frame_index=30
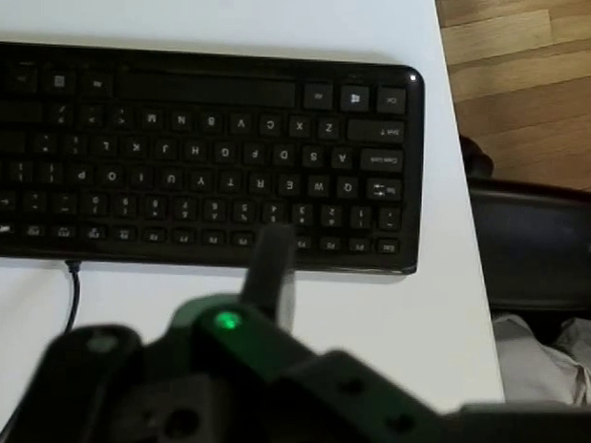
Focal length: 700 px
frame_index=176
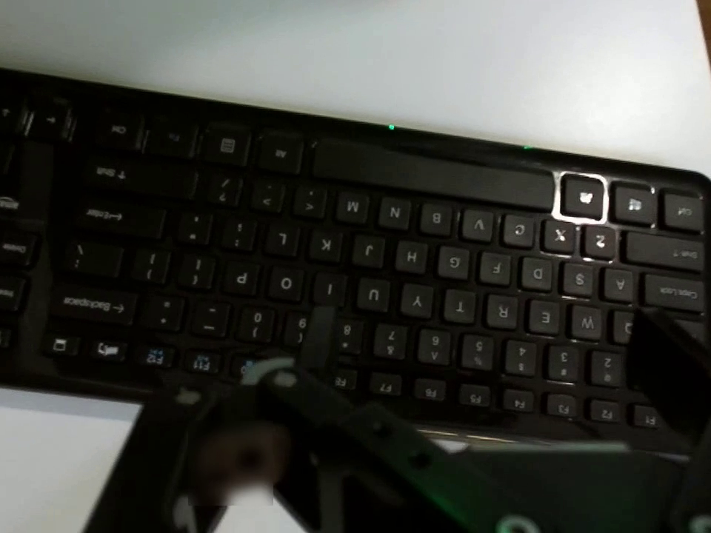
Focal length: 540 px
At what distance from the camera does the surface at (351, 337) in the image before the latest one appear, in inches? Approx. 19.3 inches
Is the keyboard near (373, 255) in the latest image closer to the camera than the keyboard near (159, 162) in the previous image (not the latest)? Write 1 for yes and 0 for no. 1
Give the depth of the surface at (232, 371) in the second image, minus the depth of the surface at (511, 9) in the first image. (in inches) -36.3 inches
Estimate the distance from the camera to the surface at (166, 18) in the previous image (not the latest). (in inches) Approx. 18.2 inches
